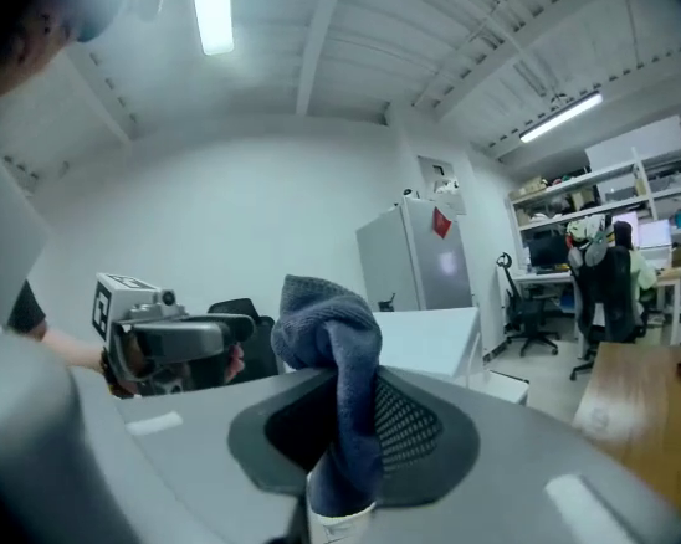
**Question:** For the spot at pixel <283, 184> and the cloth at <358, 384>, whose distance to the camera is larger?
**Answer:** Depth comparison of the spot at pixel <283, 184> and the cloth at <358, 384>: the farther is the spot at pixel <283, 184>.

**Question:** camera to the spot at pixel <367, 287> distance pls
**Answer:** The camera's distance to the spot at pixel <367, 287> comes out to 137 cm.

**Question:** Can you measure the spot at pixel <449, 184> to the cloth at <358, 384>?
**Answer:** A straight line from the spot at pixel <449, 184> to the cloth at <358, 384> would be 201 cm long.

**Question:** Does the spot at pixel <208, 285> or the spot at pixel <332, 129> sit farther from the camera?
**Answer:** In this photo, of the spot at pixel <208, 285> and the spot at pixel <332, 129>, the more distant one is the spot at pixel <332, 129>.

